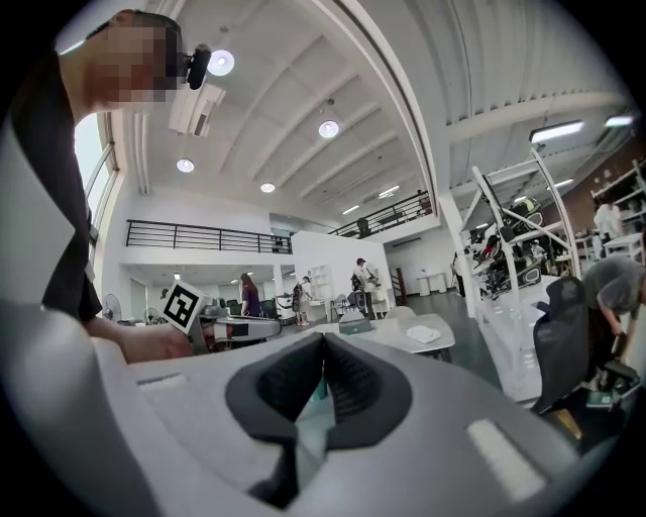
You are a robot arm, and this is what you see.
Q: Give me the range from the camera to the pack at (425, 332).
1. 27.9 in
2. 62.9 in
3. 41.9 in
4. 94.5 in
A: 1
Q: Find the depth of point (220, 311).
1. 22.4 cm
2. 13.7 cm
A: 1
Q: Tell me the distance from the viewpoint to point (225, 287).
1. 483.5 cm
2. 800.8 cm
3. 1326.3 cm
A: 2
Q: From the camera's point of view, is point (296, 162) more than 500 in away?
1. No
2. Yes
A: 1
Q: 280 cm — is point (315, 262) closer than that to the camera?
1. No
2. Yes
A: 1
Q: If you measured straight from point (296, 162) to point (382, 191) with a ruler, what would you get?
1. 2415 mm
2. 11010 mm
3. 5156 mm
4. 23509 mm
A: 3
